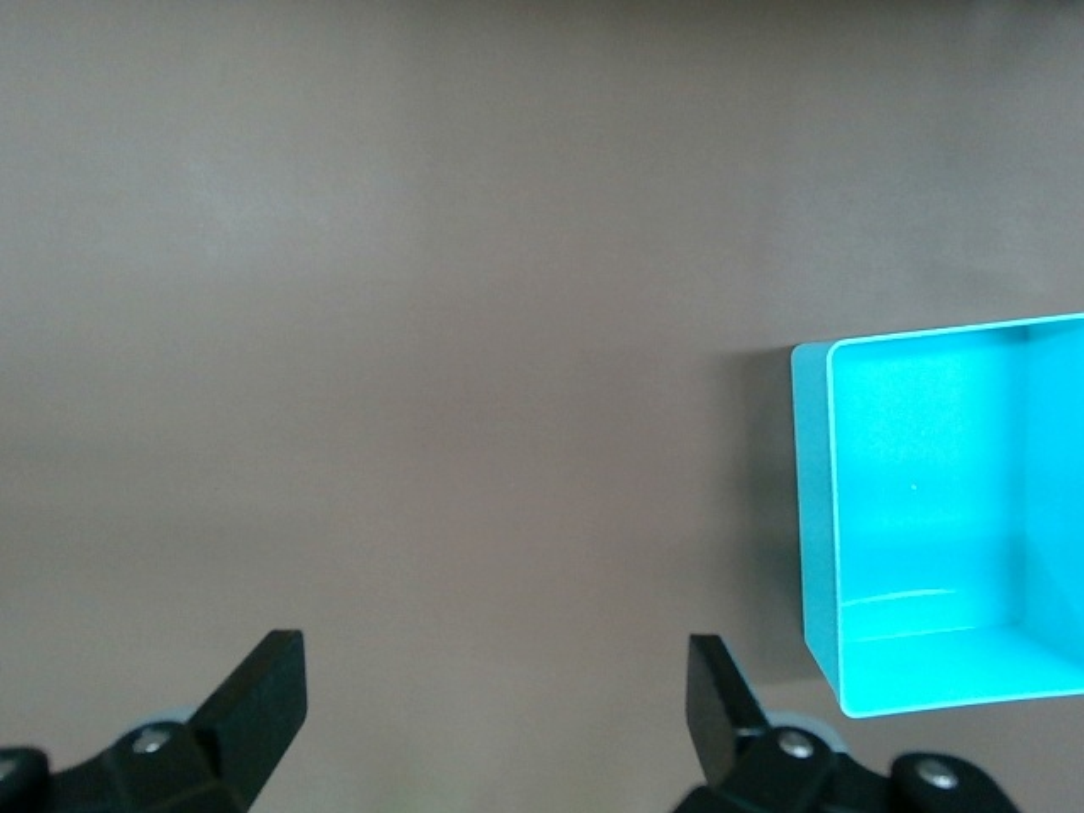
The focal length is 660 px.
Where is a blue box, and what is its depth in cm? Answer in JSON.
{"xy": [939, 439], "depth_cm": 61.7}
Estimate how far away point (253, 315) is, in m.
0.593
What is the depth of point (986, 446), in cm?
61.9
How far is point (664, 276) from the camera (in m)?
0.592
